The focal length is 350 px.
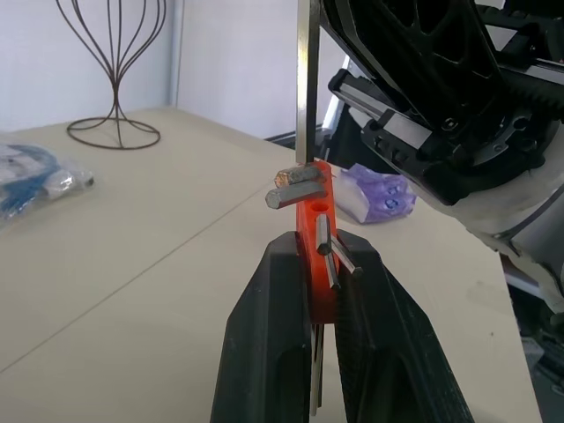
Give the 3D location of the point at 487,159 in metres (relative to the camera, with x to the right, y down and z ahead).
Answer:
(0.066, -0.017, 0.110)

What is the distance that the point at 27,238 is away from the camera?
34.8cm

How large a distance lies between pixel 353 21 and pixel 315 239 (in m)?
0.047

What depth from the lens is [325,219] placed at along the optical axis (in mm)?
80

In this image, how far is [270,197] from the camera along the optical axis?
0.084 m

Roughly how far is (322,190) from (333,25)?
0.120 feet

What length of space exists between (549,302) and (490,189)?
0.128m

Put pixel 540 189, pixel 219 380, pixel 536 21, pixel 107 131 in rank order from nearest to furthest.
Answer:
pixel 219 380, pixel 536 21, pixel 540 189, pixel 107 131

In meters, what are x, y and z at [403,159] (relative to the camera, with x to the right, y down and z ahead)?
(0.040, -0.017, 0.113)

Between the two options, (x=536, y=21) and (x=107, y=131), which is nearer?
(x=536, y=21)

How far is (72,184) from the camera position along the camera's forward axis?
426 millimetres

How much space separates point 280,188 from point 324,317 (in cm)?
3.1

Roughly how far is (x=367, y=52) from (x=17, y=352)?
301 millimetres

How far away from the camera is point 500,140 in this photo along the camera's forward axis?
0.347ft

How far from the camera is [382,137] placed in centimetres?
11.8

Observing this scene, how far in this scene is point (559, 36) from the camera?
0.309ft

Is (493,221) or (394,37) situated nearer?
(394,37)

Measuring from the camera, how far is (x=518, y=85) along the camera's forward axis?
0.316ft

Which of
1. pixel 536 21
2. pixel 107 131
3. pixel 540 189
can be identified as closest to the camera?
pixel 536 21

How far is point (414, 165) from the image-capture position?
0.111 m

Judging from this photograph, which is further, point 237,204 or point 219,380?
point 237,204

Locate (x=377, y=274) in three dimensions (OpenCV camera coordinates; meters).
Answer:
(0.020, 0.013, 0.071)

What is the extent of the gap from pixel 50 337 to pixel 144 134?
469 millimetres
